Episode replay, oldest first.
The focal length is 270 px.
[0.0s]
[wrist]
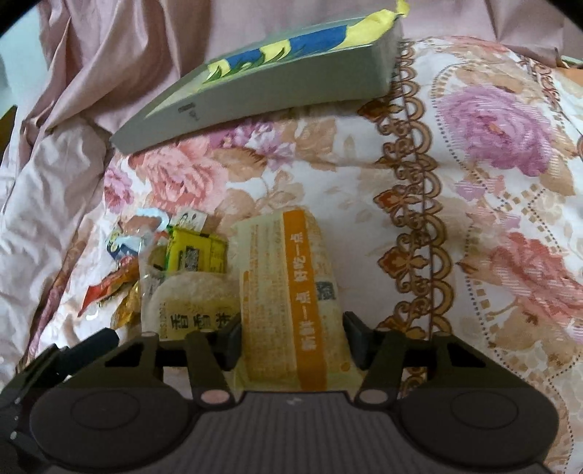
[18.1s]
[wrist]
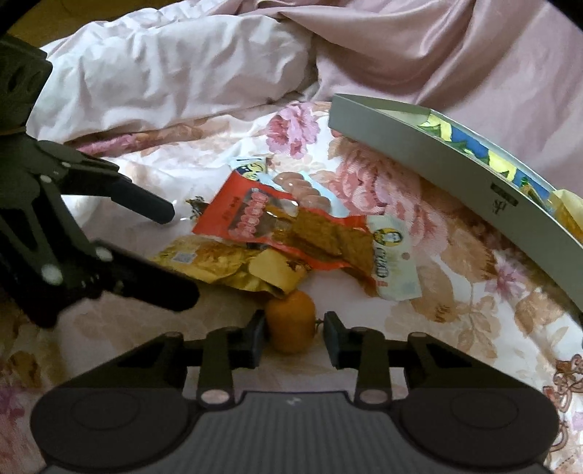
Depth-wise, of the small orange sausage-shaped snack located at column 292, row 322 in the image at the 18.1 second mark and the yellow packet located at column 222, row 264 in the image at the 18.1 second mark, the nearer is the small orange sausage-shaped snack.
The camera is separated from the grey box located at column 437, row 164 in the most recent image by 0.179 metres.
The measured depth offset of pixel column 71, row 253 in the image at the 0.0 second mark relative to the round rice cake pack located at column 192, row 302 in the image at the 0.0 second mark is 0.195 metres.
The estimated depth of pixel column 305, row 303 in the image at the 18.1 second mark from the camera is 0.142 metres.
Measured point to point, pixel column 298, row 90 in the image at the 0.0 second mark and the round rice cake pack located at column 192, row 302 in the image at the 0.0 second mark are 0.157 metres apart.
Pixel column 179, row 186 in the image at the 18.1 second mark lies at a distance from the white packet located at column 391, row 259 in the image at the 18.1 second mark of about 0.210 metres.
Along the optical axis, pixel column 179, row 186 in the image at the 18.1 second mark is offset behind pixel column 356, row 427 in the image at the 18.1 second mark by 0.204 metres.
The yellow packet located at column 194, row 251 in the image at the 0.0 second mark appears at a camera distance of 0.217 metres.
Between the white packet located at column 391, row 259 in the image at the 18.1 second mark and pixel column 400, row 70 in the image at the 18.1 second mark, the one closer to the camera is the white packet located at column 391, row 259 in the image at the 18.1 second mark.
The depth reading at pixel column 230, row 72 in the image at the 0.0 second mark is 0.352 metres.
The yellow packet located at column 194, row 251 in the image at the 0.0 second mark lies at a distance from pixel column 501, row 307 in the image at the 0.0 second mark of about 0.230 metres.
